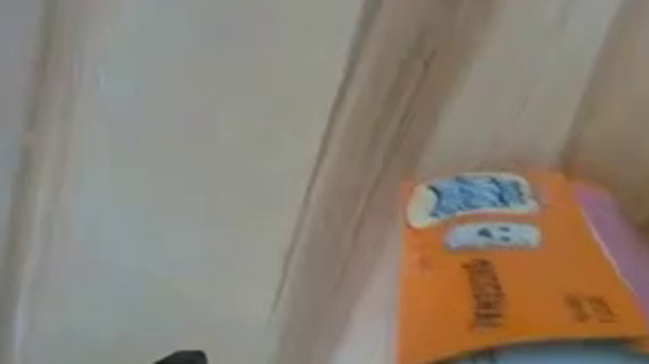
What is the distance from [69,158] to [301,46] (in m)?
0.051

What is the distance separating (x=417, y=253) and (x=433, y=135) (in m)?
0.041

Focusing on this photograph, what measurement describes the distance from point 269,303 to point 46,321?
0.159 feet

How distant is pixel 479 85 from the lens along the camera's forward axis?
13.8 cm

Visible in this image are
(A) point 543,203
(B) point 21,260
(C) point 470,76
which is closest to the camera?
(A) point 543,203

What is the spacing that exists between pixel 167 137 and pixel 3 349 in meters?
0.063

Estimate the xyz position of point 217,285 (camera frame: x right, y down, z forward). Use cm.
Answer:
(-2.2, 2.2, 15.6)

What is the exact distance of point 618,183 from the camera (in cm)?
14.0

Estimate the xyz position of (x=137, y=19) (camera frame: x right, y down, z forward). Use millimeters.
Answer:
(-33, -29, 141)

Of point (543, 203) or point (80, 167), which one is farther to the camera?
point (80, 167)

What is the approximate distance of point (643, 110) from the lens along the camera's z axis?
135 millimetres

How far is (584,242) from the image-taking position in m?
0.099

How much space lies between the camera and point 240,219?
151 mm

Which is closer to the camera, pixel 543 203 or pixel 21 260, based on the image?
pixel 543 203

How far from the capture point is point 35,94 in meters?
0.148

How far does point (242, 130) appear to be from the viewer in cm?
14.5

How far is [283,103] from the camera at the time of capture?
14.3 centimetres

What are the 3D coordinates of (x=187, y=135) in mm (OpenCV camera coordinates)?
(-26, -9, 147)

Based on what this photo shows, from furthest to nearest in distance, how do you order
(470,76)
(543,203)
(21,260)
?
1. (21,260)
2. (470,76)
3. (543,203)

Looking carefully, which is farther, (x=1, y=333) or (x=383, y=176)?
(x=1, y=333)

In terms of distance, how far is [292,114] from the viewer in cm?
14.3

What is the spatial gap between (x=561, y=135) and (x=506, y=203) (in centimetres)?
3.2

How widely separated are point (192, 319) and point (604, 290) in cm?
9.7
